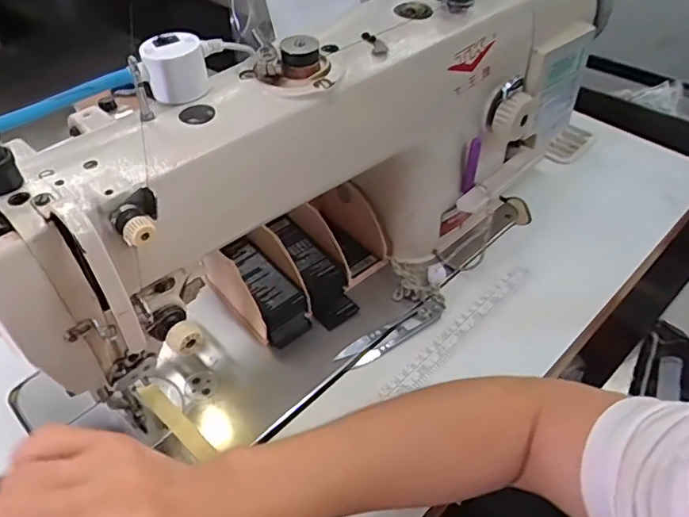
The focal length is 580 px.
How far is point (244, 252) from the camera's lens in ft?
1.736

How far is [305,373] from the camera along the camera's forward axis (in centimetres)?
48.5

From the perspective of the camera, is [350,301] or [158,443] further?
[350,301]

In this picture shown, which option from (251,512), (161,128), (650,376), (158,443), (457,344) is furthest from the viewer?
(650,376)

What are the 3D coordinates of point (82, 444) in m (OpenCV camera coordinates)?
(-0.109, 0.077, 0.241)

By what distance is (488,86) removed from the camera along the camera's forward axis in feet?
1.586

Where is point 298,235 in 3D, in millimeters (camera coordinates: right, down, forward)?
(-45, -22, 562)

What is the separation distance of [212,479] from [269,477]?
2.9cm

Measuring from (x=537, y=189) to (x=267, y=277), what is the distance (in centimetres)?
42.4

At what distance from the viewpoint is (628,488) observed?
10.79 inches

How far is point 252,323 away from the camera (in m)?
0.503

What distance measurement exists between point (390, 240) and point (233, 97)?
239 mm

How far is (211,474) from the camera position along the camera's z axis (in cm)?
26.8

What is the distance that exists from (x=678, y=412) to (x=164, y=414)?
35.6 centimetres

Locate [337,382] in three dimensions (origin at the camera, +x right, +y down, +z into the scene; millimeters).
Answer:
(-6, 103, 481)

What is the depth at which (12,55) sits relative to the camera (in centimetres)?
165.3

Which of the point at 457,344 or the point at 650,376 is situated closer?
the point at 457,344

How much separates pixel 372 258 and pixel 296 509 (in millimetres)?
309

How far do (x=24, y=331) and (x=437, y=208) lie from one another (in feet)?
1.151

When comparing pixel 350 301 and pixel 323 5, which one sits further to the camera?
pixel 323 5

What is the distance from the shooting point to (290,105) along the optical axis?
1.203 ft

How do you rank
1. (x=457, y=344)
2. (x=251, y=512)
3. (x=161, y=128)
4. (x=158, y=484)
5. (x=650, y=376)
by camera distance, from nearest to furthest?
1. (x=158, y=484)
2. (x=251, y=512)
3. (x=161, y=128)
4. (x=457, y=344)
5. (x=650, y=376)

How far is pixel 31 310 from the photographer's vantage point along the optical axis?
0.298 m
